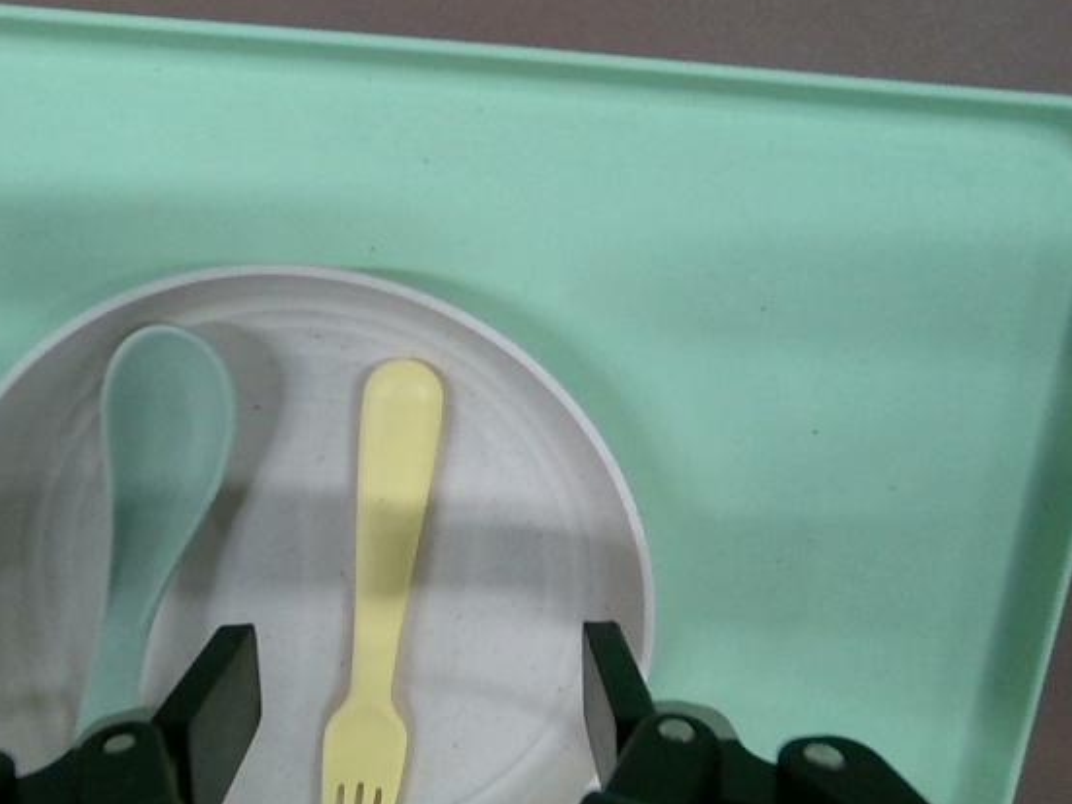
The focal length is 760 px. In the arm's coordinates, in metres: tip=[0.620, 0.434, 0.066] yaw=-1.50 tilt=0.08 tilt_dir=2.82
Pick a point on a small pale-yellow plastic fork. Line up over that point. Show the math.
Small pale-yellow plastic fork: pixel (386, 588)
Going straight down, the gripper lands at: (437, 541)
Gap right in the picture ≈ -0.015 m
Gap up in the picture ≈ -0.012 m
Picture right, in the arm's axes = (cos(yaw), sin(yaw)) = (cos(-1.50), sin(-1.50)) = (0.071, -0.997)
Picture up, in the arm's axes = (-sin(yaw), cos(yaw)) = (0.997, 0.071)
Move = gap right × picture right + gap up × picture up = -0.015 × (0.071, -0.997) + (-0.012) × (0.997, 0.071) = (-0.013, 0.014) m
Target = tip + move = (0.620, 0.434) + (-0.013, 0.014) = (0.607, 0.448) m
Distance to move = √((-0.013)² + 0.014²) = 0.019 m
Already lined up (within 0.02 m)? 0.019 < 0.02, so yes
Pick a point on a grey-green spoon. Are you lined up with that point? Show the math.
Grey-green spoon: pixel (152, 472)
Going straight down, the gripper lands at: (437, 541)
Gap right in the picture ≈ -0.076 m
Gap up in the picture ≈ 0.026 m
Picture right, in the arm's axes = (cos(yaw), sin(yaw)) = (cos(-1.50), sin(-1.50)) = (0.071, -0.997)
Picture up, in the arm's axes = (-sin(yaw), cos(yaw)) = (0.997, 0.071)
Move = gap right × picture right + gap up × picture up = -0.076 × (0.071, -0.997) + 0.026 × (0.997, 0.071) = (0.021, 0.078) m
Target = tip + move = (0.620, 0.434) + (0.021, 0.078) = (0.641, 0.512) m
Distance to move = √(0.021² + 0.078²) = 0.081 m
Lined up (within 0.02 m)? 0.081 ≥ 0.02, so no
